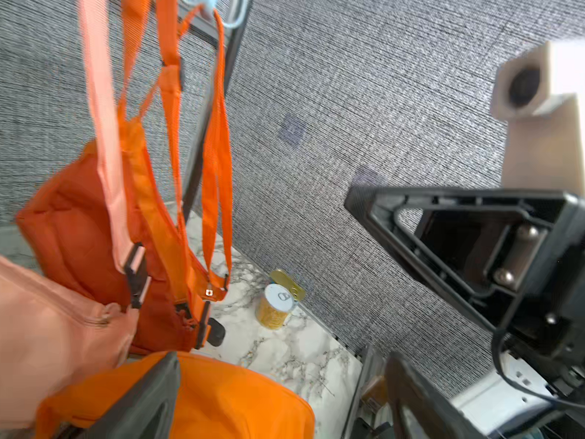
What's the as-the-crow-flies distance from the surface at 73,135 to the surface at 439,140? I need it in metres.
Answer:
Around 0.745m
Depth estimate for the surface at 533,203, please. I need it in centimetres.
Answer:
Around 11.3cm
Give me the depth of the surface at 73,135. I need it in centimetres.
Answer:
Around 47.7cm
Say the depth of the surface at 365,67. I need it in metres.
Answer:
Around 0.547m
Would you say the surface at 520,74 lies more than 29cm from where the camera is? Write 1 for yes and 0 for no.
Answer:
0
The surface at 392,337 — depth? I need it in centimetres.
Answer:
Around 62.4cm
